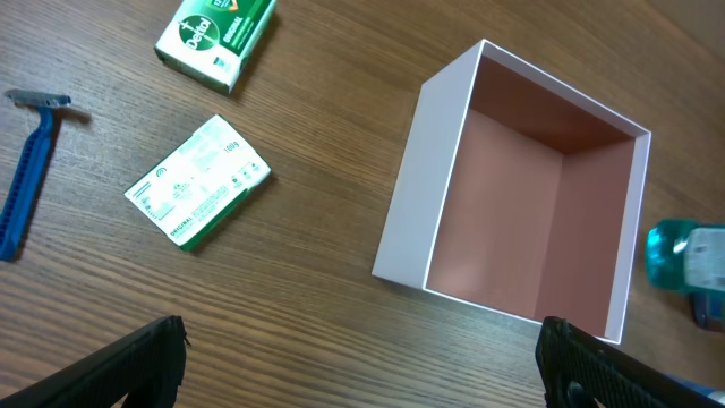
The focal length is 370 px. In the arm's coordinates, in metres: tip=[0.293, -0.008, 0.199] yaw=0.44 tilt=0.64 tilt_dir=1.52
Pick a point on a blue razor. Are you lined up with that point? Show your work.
Blue razor: at (43, 101)
Going straight down, the gripper lands at: (274, 271)
Offset right in the image ≈ -0.152 m
Offset up in the image ≈ 0.112 m
Image right, in the arm's axes = (cos(yaw), sin(yaw)) = (cos(0.44), sin(0.44)) = (0.905, 0.426)
Image up, in the arm's axes = (-sin(yaw), cos(yaw)) = (-0.426, 0.905)
Move = offset right · image right + offset up · image up = -0.152 · (0.905, 0.426) + 0.112 · (-0.426, 0.905) = (-0.185, 0.037) m
Goal = tip + move = (0.293, -0.008) + (-0.185, 0.037) = (0.108, 0.029) m
Distance to move = √((-0.185)² + 0.037²) = 0.189 m
Lined up (within 0.02 m)? 0.189 ≥ 0.02, so no
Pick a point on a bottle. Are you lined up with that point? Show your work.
Bottle: at (685, 243)
Going straight down, the gripper lands at: (274, 271)
Offset right in the image ≈ 0.402 m
Offset up in the image ≈ 0.024 m
Image right, in the arm's axes = (cos(yaw), sin(yaw)) = (cos(0.44), sin(0.44)) = (0.905, 0.426)
Image up, in the arm's axes = (-sin(yaw), cos(yaw)) = (-0.426, 0.905)
Move = offset right · image right + offset up · image up = 0.402 · (0.905, 0.426) + 0.024 · (-0.426, 0.905) = (0.354, 0.193) m
Goal = tip + move = (0.293, -0.008) + (0.354, 0.193) = (0.647, 0.185) m
Distance to move = √(0.354² + 0.193²) = 0.403 m
Lined up (within 0.02 m)? 0.403 ≥ 0.02, so no
